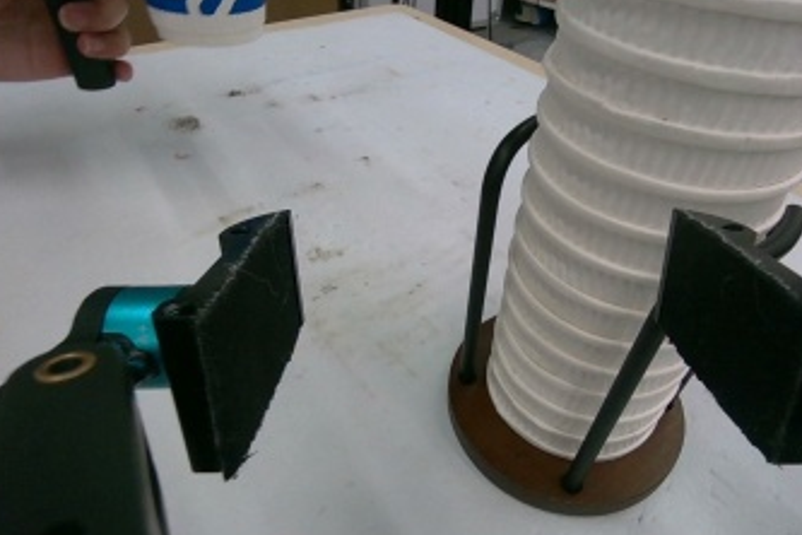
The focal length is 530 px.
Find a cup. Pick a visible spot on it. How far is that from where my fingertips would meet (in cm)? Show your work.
Where the fingertips would meet: pixel (479, 302), depth ≈ 11.2 cm
Cup: pixel (205, 13), depth ≈ 26.4 cm
Forward = object depth - fingertip depth = 26.4 - 11.2 = 15.2 cm
Right of the fingertips ≈ -12.7 cm
Down from the fingertips ≈ -13.8 cm
Total distance = √(forward² + right² + down²) = √(15.2² + (-12.7)² + (-13.8)²) = 24.1 cm
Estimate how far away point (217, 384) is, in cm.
7.4
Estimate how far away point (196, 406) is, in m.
0.07
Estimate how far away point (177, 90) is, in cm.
47.6
